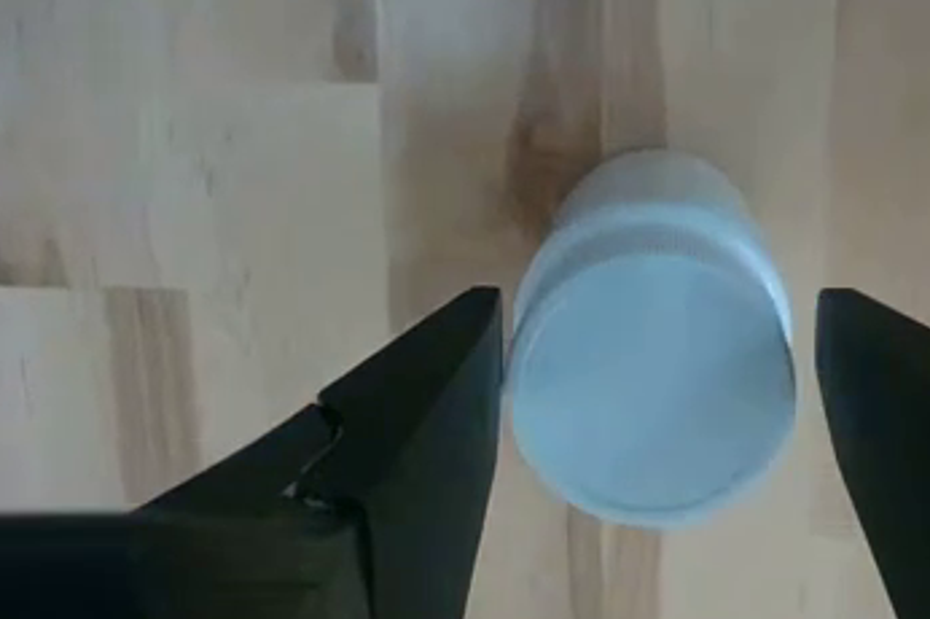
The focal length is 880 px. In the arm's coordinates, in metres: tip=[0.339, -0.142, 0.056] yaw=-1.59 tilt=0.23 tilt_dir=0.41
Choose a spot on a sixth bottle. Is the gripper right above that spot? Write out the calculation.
Sixth bottle: at (649, 335)
Where the gripper would land: (679, 337)
Error right in the image ≈ -0.004 m
Error up in the image ≈ 0.002 m
Image right, in the arm's axes = (cos(yaw), sin(yaw)) = (cos(-1.59), sin(-1.59)) = (-0.019, -1.000)
Image up, in the arm's axes = (-sin(yaw), cos(yaw)) = (1.000, -0.019)
Move = error right × image right + error up × image up = -0.004 × (-0.019, -1.000) + 0.002 × (1.000, -0.019) = (0.002, 0.004) m
New position = tip + move = (0.339, -0.142) + (0.002, 0.004) = (0.341, -0.138) m
Distance to move = √(0.002² + 0.004²) = 0.004 m
Lined up (within 0.02 m)? 0.004 < 0.02, so yes
